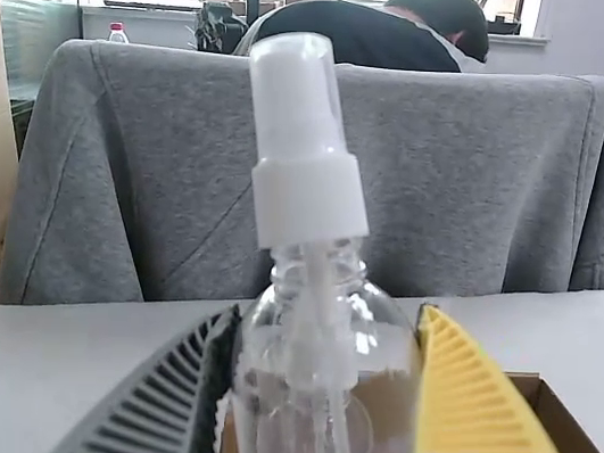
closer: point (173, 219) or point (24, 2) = Point (173, 219).
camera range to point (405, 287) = 18.1 inches.
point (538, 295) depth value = 18.3 inches.
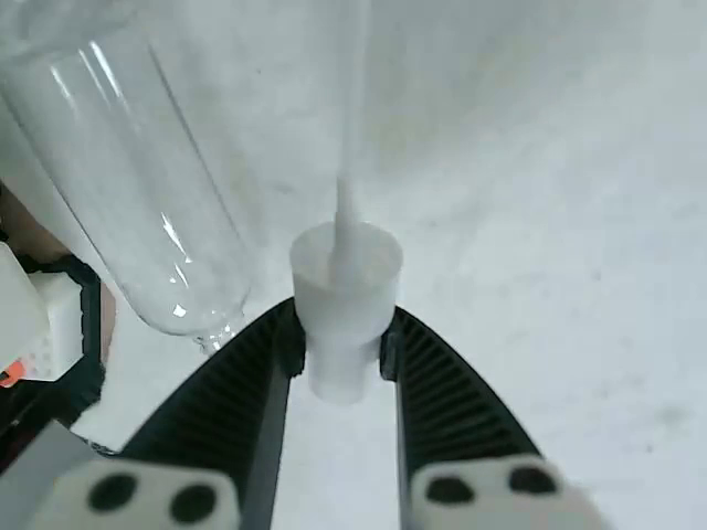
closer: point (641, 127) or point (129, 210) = Point (641, 127).
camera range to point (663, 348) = 6.3 inches.
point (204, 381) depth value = 4.0 inches.
